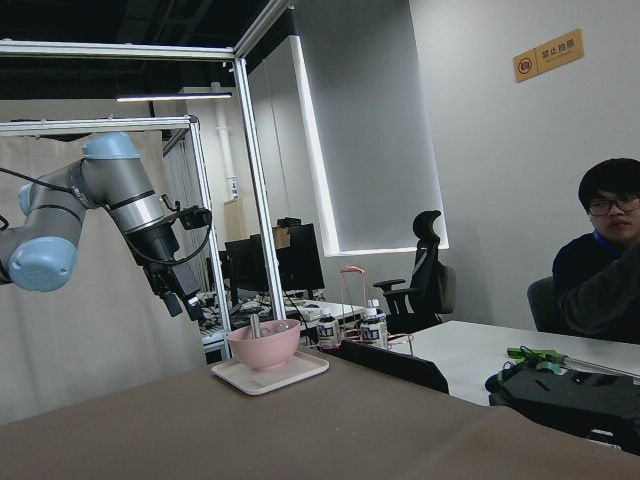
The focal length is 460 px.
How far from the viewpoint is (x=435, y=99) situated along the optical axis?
3.246 meters

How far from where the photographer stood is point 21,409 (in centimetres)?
159.3

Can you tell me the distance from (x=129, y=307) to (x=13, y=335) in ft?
1.263

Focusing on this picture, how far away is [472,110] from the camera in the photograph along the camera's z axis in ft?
9.854

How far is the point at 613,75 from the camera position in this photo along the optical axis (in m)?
2.287

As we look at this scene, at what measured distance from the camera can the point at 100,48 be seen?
123.7 cm

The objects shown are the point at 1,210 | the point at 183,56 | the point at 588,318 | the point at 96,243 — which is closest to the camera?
the point at 588,318

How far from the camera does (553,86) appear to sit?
2.543 m

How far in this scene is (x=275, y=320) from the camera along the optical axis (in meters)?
1.333

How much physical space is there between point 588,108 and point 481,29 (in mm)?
866

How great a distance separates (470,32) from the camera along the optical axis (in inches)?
115.49

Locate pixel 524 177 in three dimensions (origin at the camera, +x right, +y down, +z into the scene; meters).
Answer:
(1.216, -0.365, 2.765)

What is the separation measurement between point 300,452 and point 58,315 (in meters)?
1.323

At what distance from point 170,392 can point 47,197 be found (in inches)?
25.03

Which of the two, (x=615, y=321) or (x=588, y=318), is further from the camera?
(x=615, y=321)

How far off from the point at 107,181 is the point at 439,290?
8.341 feet

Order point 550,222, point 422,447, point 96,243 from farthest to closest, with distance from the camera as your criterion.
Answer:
1. point 550,222
2. point 96,243
3. point 422,447

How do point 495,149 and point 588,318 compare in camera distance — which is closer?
point 588,318

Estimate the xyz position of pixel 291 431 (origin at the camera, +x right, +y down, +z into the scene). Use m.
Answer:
(-0.052, 0.341, 0.816)

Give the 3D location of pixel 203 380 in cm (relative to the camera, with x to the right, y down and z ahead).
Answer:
(-30.9, 37.2, 121.3)

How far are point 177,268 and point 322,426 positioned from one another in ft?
1.224

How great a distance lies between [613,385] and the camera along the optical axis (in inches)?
28.76

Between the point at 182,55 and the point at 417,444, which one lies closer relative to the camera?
the point at 417,444
